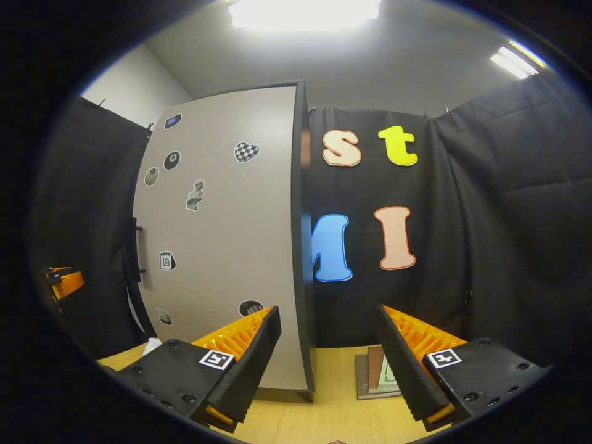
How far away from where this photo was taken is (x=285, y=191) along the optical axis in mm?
344

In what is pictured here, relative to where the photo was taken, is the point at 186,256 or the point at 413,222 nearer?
the point at 186,256

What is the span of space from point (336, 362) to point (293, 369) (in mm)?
248

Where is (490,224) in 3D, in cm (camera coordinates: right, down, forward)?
(70.9, 0.3, 45.8)

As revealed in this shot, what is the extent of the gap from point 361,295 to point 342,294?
7.7cm

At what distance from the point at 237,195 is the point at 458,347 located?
36.5 cm

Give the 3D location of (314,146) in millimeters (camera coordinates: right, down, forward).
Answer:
(77, -414, 882)

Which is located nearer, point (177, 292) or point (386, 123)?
point (177, 292)

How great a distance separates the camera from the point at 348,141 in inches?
34.39

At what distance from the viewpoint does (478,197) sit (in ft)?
1.715

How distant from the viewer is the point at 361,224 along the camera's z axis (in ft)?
2.553

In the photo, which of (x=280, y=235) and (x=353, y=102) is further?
(x=353, y=102)

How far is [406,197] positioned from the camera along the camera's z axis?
755mm

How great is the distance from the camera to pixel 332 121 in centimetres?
89.3

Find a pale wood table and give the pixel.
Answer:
(325, 419)

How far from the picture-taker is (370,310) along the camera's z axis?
694 mm

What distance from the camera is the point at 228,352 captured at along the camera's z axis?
77mm

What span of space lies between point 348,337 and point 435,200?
0.777m
